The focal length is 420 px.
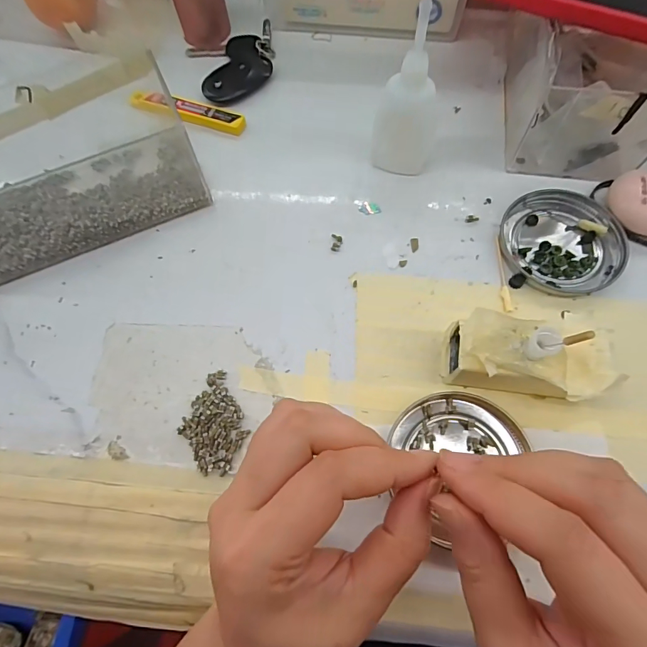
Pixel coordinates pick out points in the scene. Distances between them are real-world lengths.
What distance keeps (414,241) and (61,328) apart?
24.6cm

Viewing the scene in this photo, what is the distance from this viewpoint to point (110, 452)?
0.801 ft

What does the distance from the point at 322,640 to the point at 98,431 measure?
0.176 meters

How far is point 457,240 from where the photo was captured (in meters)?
0.291

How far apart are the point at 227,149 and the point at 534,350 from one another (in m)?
0.261

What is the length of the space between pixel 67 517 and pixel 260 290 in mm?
168

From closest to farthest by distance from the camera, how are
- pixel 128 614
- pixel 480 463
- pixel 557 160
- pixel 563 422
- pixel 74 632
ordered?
pixel 480 463 < pixel 128 614 < pixel 563 422 < pixel 557 160 < pixel 74 632

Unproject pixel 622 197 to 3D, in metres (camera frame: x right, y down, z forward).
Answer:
(0.199, -0.084, 0.279)

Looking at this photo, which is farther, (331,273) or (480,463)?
(331,273)

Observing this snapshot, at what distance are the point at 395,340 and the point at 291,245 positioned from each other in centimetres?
9.9

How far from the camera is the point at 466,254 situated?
0.286 metres

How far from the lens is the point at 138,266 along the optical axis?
29.2cm

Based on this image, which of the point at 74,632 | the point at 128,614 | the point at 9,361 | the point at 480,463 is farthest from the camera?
the point at 74,632

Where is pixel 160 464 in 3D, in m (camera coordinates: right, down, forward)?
(-0.094, 0.081, 0.239)

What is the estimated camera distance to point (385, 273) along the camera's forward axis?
0.283 meters

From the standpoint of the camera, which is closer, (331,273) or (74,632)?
(331,273)

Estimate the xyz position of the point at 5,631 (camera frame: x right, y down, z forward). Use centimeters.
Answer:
(-33.9, 32.9, 44.3)

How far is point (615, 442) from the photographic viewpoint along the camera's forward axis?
9.30 inches

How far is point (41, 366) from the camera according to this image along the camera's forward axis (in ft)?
0.877

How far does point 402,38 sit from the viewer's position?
369 millimetres

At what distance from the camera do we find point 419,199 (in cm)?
30.6

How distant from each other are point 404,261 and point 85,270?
0.737ft

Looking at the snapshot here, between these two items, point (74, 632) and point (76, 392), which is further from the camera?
point (74, 632)
